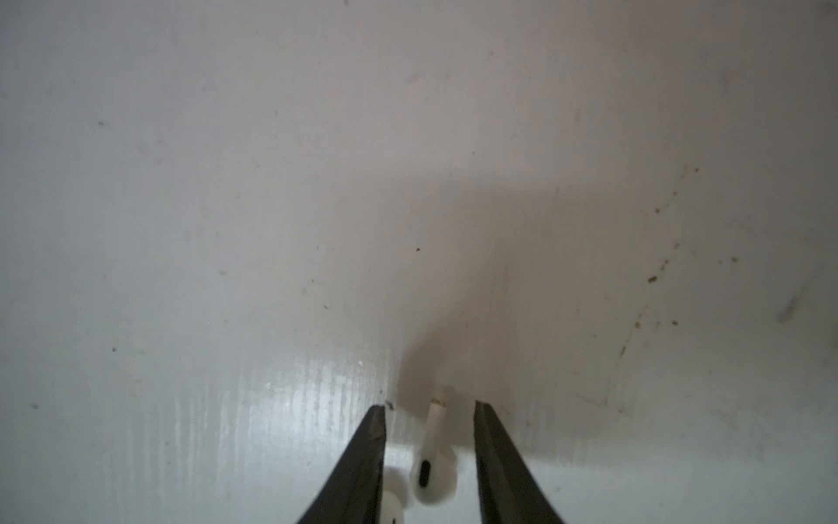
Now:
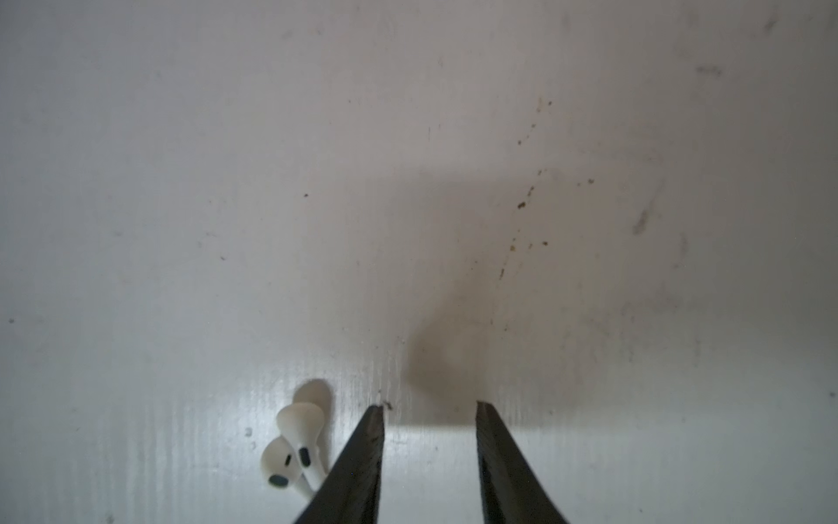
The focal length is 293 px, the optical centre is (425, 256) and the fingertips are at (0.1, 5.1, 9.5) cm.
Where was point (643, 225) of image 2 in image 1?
[791, 313]
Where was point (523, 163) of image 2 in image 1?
[660, 234]
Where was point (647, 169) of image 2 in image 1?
[800, 251]
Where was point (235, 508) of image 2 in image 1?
out of view
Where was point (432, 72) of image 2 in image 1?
[566, 128]
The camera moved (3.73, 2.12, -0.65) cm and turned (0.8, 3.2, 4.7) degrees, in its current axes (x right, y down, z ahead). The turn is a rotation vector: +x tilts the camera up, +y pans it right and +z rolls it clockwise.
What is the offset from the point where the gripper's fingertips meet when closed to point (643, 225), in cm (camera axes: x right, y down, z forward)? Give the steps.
In image 1: (791, 313)
Lens distortion: small
With the camera's turn undone = (791, 313) rotated by (-0.8, -3.2, -4.7) degrees = (756, 286)
Disparity in x = 756 - 643 = 113 px
Pixels from centre = 756 - 425 = 331 px
Depth = (focal length · move right - pixels from centre · move ahead) / disparity = (293 · 3.73 - 331 · (-0.65)) / 113 = (1092.89 - (-215.15)) / 113 = 1308.04 / 113 = 11.6 cm
Right of the camera = (x - centre x) · depth / focal length = (643 - 425) · 11.6 / 293 = 8.6 cm
Down from the camera = (y - centre y) · depth / focal length = (225 - 256) · 11.6 / 293 = -1.2 cm
From the fingertips = (right, down, depth) - fingertips = (8.6, -1.2, 11.6) - (0.1, 5.1, 9.5) = (8.5, -6.3, 2.1) cm
Would the fingertips close on that exact spot? no
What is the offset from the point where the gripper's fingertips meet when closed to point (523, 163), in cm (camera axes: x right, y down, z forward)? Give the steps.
In image 1: (660, 234)
Lens distortion: small
With the camera's turn undone = (660, 234) rotated by (-0.8, -3.2, -4.7) degrees = (632, 221)
Disparity in x = 632 - 523 = 109 px
Pixels from centre = 632 - 425 = 207 px
Depth = (focal length · move right - pixels from centre · move ahead) / disparity = (293 · 3.73 - 207 · (-0.65)) / 109 = (1092.89 - (-134.55)) / 109 = 1227.44 / 109 = 11.3 cm
Right of the camera ≈ 3.7 cm
Down from the camera ≈ -3.3 cm
From the fingertips = (right, down, depth) - fingertips = (3.7, -3.3, 11.3) - (0.1, 5.1, 9.5) = (3.6, -8.4, 1.8) cm
Would the fingertips close on that exact spot? no
